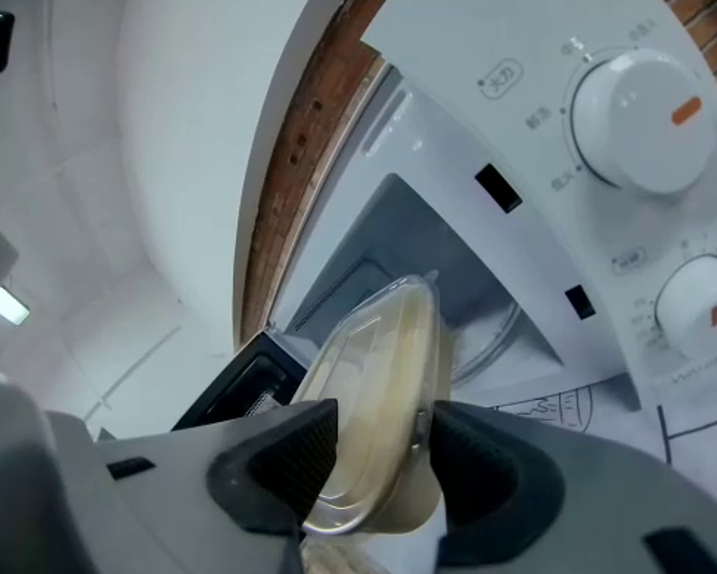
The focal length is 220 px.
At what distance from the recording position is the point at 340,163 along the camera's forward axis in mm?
121

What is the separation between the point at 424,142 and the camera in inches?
3.66

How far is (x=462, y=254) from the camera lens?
0.39 meters

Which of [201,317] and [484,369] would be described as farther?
[201,317]

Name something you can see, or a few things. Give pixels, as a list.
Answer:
- food container (381, 365)

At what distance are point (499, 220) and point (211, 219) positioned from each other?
110.3 centimetres

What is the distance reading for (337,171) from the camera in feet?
0.41

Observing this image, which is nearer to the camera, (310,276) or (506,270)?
(506,270)

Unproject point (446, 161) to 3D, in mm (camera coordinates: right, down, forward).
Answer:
(40, -60, 93)

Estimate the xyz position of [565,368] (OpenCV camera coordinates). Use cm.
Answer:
(14.6, 5.7, 11.5)

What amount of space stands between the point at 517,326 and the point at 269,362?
31.6 centimetres

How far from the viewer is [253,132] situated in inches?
20.64

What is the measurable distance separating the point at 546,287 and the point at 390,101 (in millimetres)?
125

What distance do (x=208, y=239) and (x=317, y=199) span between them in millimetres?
1137

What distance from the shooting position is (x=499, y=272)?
0.11 meters

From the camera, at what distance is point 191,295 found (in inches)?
73.45

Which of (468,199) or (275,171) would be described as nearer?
(468,199)

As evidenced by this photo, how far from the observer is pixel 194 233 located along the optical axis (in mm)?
1072
